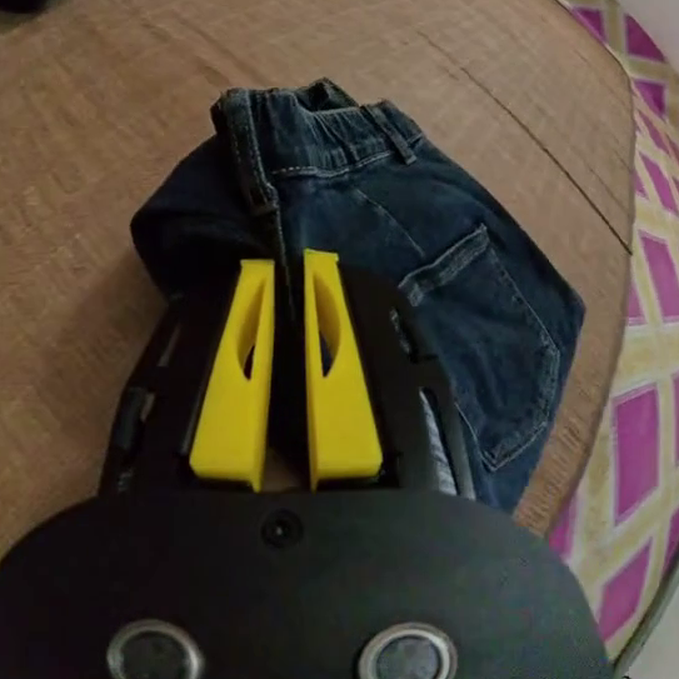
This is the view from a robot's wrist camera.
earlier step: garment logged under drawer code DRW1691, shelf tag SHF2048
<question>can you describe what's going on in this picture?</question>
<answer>a black gripper with yellow fingers is reaching toward a pair of dark blue jeans bunched up on a brown surface. off to the right there's a pink or purple and cream surface with a diamond pattern.</answer>
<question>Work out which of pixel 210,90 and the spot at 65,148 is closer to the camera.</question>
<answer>spot at 65,148</answer>
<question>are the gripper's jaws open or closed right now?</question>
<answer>the jaws look nearly closed, with just a narrow gap between them.</answer>
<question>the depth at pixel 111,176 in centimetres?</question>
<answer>23.4</answer>
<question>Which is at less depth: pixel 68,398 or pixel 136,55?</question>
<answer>pixel 68,398</answer>
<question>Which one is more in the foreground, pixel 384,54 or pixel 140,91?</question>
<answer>pixel 140,91</answer>
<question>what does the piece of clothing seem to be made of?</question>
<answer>it looks like it's made of denim.</answer>
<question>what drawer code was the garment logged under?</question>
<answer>it was logged under drawer code DRW1691.</answer>
